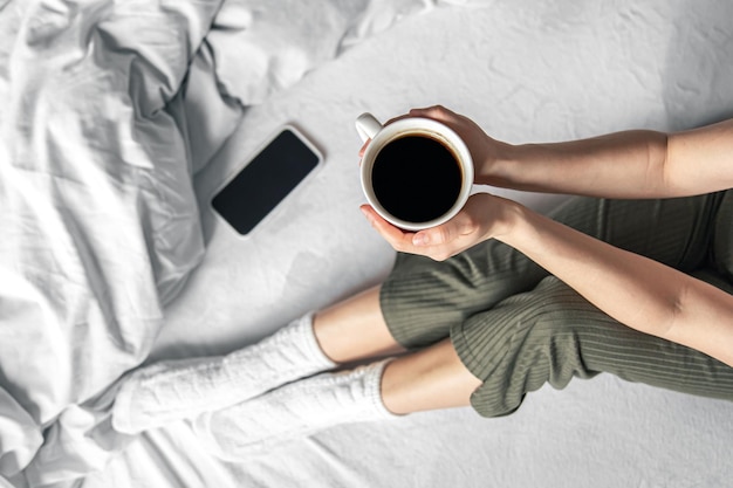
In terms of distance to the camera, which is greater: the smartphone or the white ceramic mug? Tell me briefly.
That would be the smartphone.
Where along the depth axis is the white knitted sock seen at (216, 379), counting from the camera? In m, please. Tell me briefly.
Approximately 1.30 meters.
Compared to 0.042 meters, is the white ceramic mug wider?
Yes
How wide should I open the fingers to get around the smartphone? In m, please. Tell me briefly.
0.06 meters wide.
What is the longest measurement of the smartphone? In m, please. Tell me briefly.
0.14 meters, roughly.
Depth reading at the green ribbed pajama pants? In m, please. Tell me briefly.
Roughly 1.10 meters.
